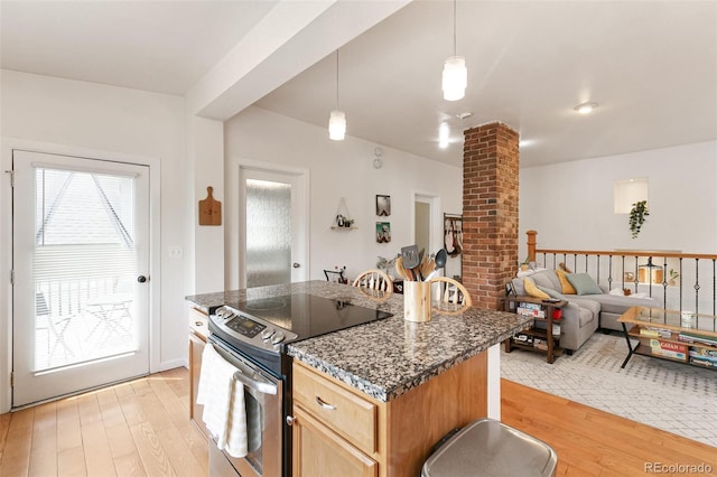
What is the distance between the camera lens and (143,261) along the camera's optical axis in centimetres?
291

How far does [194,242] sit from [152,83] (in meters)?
1.37

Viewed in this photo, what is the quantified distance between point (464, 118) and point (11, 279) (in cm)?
419

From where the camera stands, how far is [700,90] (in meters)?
2.95

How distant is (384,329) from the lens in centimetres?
131

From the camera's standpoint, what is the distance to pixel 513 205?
12.1 ft

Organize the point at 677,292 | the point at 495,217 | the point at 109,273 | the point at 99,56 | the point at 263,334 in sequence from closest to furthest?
the point at 263,334 < the point at 99,56 < the point at 109,273 < the point at 495,217 < the point at 677,292

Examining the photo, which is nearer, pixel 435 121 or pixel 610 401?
pixel 610 401

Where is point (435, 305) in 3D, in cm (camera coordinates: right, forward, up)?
(41, 173, -35)

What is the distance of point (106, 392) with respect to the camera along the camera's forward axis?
8.62ft

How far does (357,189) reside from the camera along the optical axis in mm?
4453

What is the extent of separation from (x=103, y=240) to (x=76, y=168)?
23.4 inches

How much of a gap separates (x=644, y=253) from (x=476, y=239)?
8.75 feet

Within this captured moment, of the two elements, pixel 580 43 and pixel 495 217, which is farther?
pixel 495 217

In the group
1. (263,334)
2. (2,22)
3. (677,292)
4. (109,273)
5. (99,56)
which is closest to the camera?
(263,334)

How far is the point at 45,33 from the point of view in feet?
6.53

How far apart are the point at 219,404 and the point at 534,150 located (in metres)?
5.38

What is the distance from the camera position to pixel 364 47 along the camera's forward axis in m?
2.25

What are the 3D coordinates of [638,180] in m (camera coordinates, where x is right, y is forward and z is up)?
(4.60, 5.37, 0.95)

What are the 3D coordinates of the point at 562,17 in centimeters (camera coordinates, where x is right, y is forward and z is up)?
(122, 194, 132)

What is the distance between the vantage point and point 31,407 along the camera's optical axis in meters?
2.41

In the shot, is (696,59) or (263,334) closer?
(263,334)

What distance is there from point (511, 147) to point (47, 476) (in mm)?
4586
